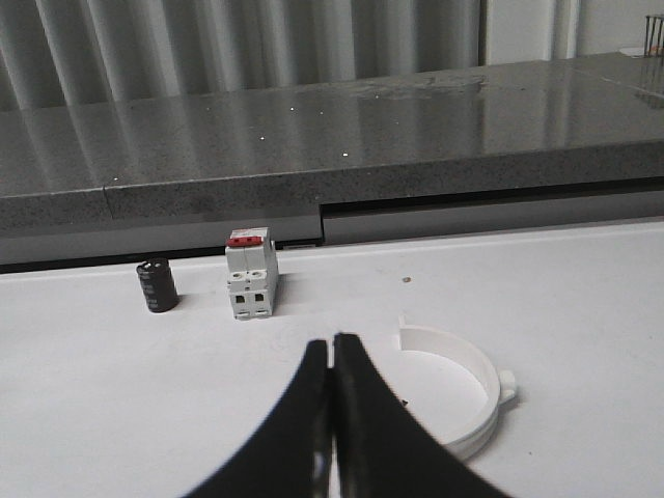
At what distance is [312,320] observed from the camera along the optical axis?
463 millimetres

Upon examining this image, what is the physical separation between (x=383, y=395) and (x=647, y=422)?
0.32m

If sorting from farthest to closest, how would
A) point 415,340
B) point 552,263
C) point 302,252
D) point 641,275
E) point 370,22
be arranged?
point 370,22
point 302,252
point 552,263
point 641,275
point 415,340

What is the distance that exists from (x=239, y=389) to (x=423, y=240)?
11.26 inches

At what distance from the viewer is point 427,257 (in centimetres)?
54.7

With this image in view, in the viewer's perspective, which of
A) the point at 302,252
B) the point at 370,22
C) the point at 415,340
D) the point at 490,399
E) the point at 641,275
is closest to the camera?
the point at 490,399

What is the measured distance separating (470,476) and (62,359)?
0.46 m

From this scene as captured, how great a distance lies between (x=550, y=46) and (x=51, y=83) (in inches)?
40.71

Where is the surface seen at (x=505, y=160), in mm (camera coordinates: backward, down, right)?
(-533, -80, 184)

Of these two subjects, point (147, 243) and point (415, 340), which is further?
point (147, 243)

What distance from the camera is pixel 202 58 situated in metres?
1.07

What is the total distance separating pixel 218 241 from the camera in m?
0.59

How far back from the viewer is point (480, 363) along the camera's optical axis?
1.210 feet

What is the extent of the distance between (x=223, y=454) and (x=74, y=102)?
38.68 inches

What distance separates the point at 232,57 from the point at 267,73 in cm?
7.7

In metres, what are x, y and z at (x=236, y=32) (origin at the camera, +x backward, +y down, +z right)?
(-1.032, -0.410, -0.186)

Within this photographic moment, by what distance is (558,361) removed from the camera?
385mm

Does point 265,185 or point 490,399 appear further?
point 265,185

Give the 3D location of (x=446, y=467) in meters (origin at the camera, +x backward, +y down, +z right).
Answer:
(-0.066, 0.030, 0.015)

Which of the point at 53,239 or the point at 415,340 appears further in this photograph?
the point at 53,239

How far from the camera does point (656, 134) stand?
539 mm

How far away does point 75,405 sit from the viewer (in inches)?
15.48

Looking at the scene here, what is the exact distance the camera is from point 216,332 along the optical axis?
1.512 feet
